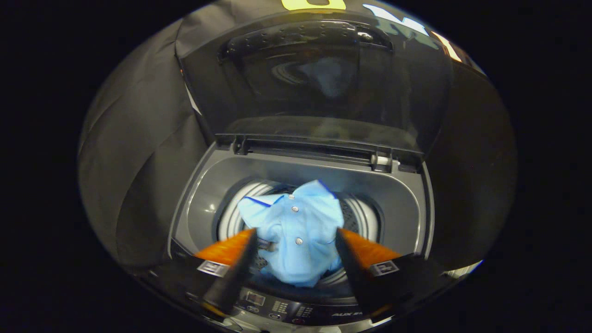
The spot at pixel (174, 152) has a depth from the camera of 47.2cm.
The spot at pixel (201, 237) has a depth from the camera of 18.1cm.
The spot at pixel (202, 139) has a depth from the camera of 56.7cm.
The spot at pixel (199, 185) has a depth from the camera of 21.2cm.
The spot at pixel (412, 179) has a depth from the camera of 17.0cm.
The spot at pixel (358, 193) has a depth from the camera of 24.3cm.
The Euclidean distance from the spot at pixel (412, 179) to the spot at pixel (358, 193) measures 9.8cm.
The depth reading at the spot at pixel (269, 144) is 23.7cm.
